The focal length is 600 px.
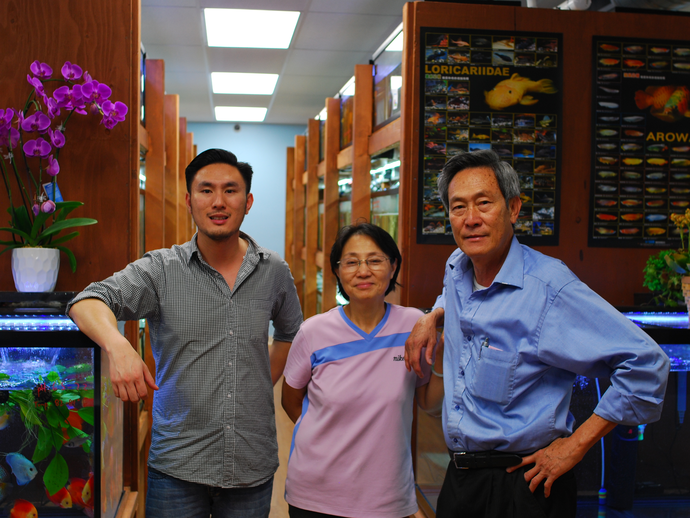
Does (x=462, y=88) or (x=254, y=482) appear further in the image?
(x=462, y=88)

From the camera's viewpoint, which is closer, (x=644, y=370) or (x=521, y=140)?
(x=644, y=370)

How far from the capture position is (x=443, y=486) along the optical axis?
1591mm

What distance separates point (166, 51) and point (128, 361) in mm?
5296

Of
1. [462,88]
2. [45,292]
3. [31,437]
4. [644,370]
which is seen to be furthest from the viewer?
[462,88]

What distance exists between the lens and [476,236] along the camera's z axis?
1.48 metres

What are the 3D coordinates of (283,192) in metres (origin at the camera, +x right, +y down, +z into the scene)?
(-1.12, -1.21, 10.90)

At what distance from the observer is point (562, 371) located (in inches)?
55.9

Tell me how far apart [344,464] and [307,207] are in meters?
6.03

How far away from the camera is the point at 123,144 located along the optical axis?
2565 mm

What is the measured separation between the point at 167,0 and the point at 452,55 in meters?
2.75

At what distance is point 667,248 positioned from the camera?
3048 millimetres

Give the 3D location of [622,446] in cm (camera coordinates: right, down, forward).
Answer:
(103, 70, 221)

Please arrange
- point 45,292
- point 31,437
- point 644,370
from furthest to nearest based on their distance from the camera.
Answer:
point 45,292
point 31,437
point 644,370

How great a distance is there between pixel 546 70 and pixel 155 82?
8.52 ft

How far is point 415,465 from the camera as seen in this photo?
2.95 m

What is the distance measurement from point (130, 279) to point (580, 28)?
8.26 ft

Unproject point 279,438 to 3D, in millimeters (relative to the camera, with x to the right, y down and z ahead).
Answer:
(-491, 1351, 4493)

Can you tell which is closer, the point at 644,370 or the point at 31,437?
the point at 644,370

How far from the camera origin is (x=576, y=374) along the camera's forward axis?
139cm

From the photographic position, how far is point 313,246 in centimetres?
721

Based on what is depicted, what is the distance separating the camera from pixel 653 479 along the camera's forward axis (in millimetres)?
2248

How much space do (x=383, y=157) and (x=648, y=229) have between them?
5.34 feet
